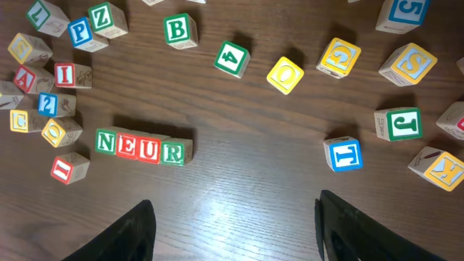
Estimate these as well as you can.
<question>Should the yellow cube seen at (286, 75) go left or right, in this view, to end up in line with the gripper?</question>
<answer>left</answer>
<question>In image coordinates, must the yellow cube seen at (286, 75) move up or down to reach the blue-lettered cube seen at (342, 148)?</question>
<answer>down</answer>
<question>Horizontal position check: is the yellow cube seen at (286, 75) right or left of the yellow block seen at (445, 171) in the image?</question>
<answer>left</answer>
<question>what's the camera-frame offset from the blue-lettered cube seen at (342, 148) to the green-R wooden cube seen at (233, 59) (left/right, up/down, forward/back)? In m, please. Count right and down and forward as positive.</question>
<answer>-0.114, -0.097, 0.013</answer>
